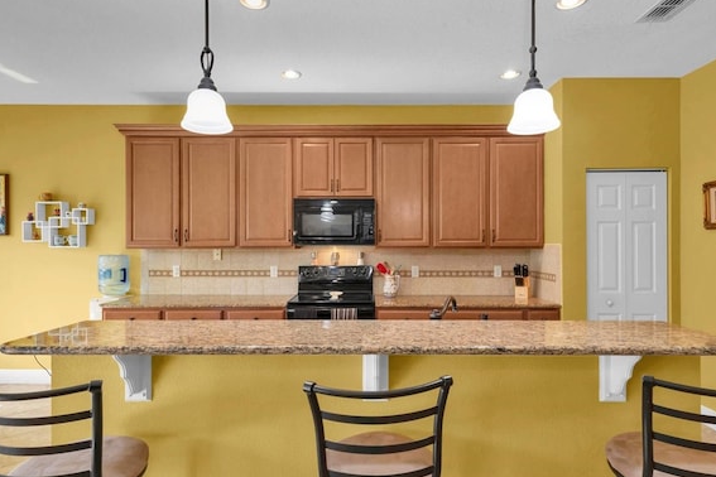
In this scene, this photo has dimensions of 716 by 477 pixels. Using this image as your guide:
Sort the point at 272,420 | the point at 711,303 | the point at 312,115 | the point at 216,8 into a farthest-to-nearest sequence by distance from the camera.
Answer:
the point at 312,115
the point at 711,303
the point at 216,8
the point at 272,420

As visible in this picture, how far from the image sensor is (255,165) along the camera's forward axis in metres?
3.83

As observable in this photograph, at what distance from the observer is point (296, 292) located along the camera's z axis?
4.13 m

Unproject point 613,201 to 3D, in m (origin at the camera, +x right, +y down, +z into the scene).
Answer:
(2.09, -0.30, 3.46)

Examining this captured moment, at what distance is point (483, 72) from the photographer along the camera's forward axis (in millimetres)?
3297

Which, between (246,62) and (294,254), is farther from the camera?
(294,254)

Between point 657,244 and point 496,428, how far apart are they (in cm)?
269

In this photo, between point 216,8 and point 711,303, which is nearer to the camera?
point 216,8

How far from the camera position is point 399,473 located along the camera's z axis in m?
1.27

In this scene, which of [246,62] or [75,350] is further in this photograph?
[246,62]

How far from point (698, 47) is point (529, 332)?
2.69 metres

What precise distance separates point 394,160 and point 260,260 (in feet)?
5.19

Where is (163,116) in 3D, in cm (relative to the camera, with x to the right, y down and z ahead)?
(-183, -115, 413)

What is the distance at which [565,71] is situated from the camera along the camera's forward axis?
3.28 metres

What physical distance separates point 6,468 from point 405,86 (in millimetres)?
3752

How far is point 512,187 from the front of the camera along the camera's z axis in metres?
3.73

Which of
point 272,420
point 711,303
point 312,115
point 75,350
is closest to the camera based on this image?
point 75,350

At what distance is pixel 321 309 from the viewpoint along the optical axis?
3503 millimetres

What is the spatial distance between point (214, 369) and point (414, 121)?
9.95 ft

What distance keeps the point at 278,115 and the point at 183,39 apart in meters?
1.32

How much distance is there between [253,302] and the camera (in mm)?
3661

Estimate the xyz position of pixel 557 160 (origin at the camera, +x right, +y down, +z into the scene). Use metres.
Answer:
(1.64, -0.64, 3.49)

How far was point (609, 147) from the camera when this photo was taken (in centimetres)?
341
